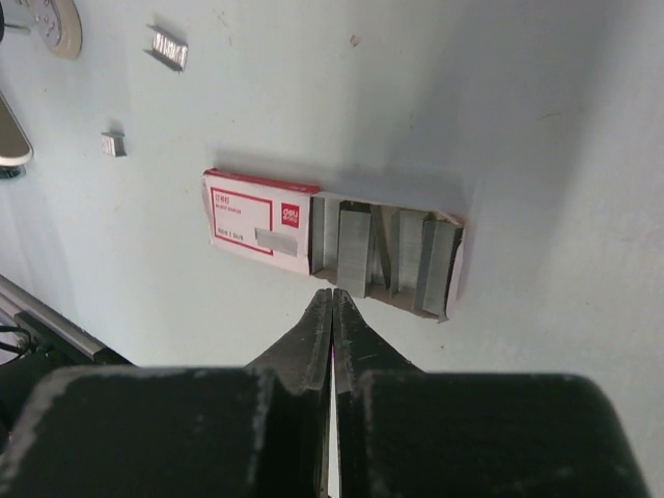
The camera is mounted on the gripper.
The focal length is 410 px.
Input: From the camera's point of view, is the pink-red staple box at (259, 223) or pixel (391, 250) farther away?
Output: the pink-red staple box at (259, 223)
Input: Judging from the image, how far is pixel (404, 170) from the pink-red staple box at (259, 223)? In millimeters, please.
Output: ~72 millimetres
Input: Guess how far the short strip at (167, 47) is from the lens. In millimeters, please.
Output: ~209 millimetres
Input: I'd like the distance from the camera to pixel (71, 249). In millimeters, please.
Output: ~352 millimetres
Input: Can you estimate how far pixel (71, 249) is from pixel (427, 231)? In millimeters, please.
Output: ~334 millimetres
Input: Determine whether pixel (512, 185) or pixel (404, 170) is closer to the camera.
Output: pixel (512, 185)
